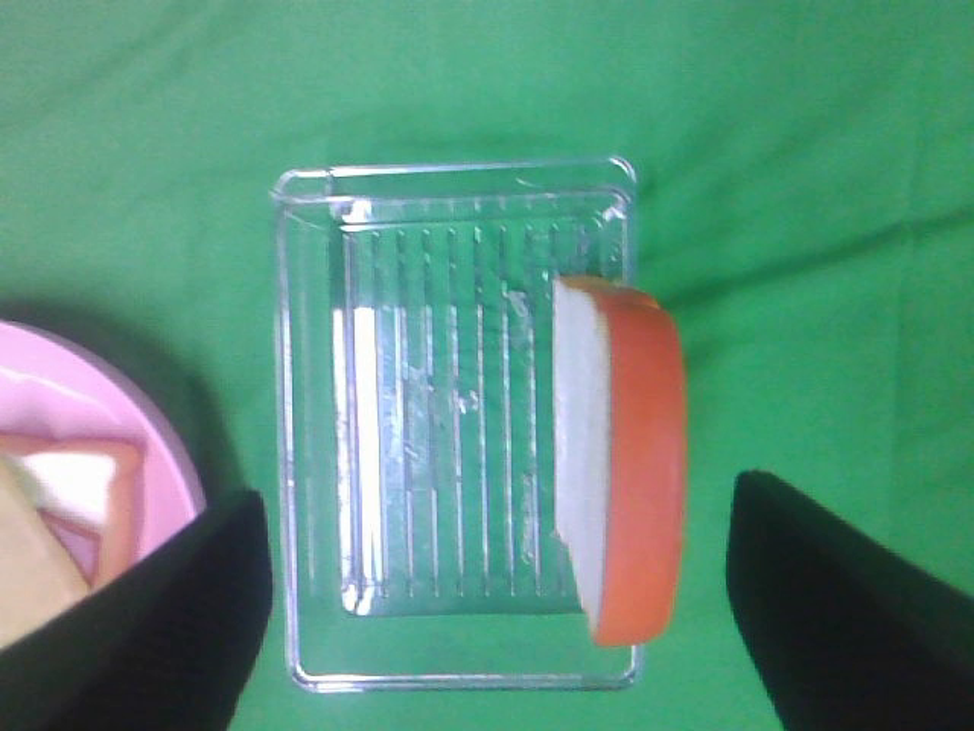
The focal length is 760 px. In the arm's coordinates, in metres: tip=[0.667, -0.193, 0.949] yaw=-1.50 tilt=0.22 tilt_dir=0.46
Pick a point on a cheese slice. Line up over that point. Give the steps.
Cheese slice: at (41, 582)
Where the gripper would land: (518, 333)
Gap right in the image: about -0.188 m
Gap up in the image: about -0.096 m
Image right, in the arm's axes = (cos(yaw), sin(yaw)) = (cos(-1.50), sin(-1.50)) = (0.071, -0.997)
Image up, in the arm's axes = (-sin(yaw), cos(yaw)) = (0.997, 0.071)
Move = gap right * image right + gap up * image up = -0.188 * (0.071, -0.997) + (-0.096) * (0.997, 0.071) = (-0.109, 0.181) m
New position = tip + move = (0.667, -0.193) + (-0.109, 0.181) = (0.558, -0.012) m
Distance to move = sqrt((-0.109)^2 + 0.181^2) = 0.211 m
Already lined up (within 0.02 m)? 0.211 >= 0.02, so no
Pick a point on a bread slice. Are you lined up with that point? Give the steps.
Bread slice: at (620, 399)
Where the gripper would land: (518, 333)
Gap right in the image: about 0.028 m
Gap up in the image: about 0.004 m
Image right, in the arm's axes = (cos(yaw), sin(yaw)) = (cos(-1.50), sin(-1.50)) = (0.071, -0.997)
Image up, in the arm's axes = (-sin(yaw), cos(yaw)) = (0.997, 0.071)
Move = gap right * image right + gap up * image up = 0.028 * (0.071, -0.997) + 0.004 * (0.997, 0.071) = (0.006, -0.028) m
New position = tip + move = (0.667, -0.193) + (0.006, -0.028) = (0.673, -0.221) m
Distance to move = sqrt(0.006^2 + (-0.028)^2) = 0.029 m
Lined up (within 0.02 m)? 0.029 >= 0.02, so no
